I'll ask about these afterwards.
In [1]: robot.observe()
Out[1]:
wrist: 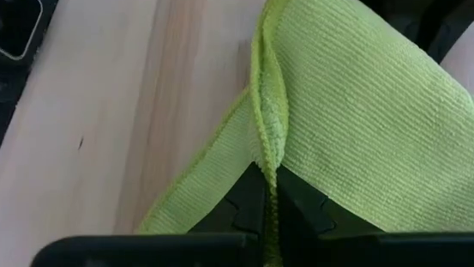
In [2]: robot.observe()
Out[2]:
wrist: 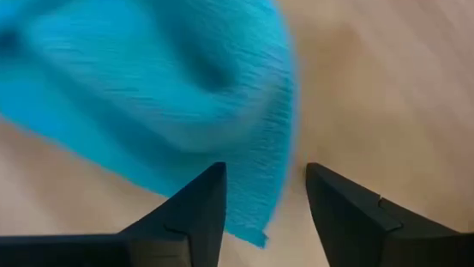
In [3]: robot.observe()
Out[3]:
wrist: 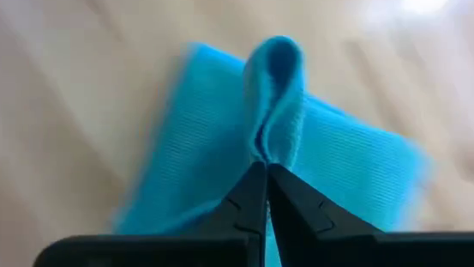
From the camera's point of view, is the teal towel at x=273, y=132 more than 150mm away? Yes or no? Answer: no
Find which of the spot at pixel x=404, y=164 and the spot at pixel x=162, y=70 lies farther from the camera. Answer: spot at pixel x=404, y=164
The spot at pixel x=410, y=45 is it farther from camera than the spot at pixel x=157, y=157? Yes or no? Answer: yes
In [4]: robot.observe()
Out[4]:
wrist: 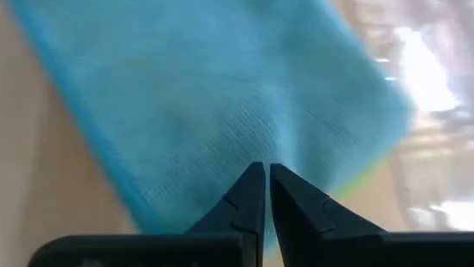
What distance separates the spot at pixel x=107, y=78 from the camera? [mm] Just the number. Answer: 154
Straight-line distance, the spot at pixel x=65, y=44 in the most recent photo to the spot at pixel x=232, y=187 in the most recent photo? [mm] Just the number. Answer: 137
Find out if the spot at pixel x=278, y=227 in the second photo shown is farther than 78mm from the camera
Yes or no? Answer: yes
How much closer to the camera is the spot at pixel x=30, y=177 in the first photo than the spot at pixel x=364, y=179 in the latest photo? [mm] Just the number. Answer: 33
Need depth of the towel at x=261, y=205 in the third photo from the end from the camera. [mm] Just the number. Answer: 118
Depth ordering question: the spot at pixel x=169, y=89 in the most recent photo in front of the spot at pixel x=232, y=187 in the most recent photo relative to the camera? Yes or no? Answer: no
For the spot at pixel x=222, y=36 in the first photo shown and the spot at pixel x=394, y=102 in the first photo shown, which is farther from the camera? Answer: spot at pixel x=222, y=36 in the first photo shown
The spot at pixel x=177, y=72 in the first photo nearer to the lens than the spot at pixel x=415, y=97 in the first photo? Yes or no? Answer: no
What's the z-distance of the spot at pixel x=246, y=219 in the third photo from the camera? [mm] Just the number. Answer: 63
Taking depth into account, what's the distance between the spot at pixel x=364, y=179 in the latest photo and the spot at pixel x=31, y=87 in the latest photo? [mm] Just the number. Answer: 213
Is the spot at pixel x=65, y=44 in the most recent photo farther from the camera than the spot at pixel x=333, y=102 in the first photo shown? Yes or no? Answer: yes
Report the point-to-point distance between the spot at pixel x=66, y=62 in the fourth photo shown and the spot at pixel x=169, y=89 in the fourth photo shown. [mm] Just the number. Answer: 57
